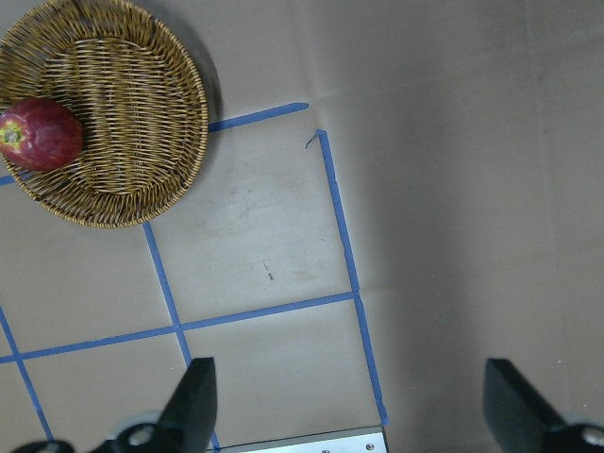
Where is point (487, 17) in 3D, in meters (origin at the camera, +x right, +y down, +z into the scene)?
(0.188, -0.222, 0.466)

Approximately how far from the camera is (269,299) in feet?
1.848

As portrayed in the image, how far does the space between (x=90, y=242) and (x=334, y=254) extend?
1.015 ft

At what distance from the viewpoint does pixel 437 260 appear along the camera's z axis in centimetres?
53.6

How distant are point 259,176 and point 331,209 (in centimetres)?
9.5

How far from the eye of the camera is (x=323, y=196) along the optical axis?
52.6 centimetres

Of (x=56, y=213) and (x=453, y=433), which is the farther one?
(x=453, y=433)

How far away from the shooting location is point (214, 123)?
51.3 centimetres

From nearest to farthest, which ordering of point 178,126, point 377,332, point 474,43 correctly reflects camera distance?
point 474,43, point 178,126, point 377,332

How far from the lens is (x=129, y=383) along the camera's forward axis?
0.607 metres

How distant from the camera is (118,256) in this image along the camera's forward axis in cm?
56.0

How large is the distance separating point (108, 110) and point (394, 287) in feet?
1.311

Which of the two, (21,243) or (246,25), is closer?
(246,25)

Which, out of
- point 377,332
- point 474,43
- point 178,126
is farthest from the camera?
point 377,332

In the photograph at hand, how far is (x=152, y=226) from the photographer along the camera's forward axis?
1.798 feet

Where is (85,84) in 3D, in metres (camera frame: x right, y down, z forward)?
(-0.258, -0.163, 0.505)

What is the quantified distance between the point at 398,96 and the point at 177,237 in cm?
31.3

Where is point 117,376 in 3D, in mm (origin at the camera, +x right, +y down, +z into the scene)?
(-265, 206, 605)

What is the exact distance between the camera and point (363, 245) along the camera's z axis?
537mm

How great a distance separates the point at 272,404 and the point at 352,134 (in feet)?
1.222

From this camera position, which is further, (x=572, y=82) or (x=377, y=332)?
(x=377, y=332)

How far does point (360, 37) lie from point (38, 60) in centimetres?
36.3

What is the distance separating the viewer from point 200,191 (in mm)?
534
